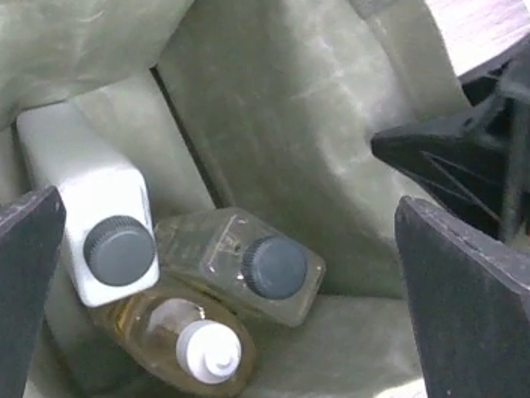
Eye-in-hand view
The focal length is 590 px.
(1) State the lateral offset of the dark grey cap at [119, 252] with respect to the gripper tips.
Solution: 5.7 centimeters to the left
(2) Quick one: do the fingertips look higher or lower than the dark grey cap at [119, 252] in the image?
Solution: Higher
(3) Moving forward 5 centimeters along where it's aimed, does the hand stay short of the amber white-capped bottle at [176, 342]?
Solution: No
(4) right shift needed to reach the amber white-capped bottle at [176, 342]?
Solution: No
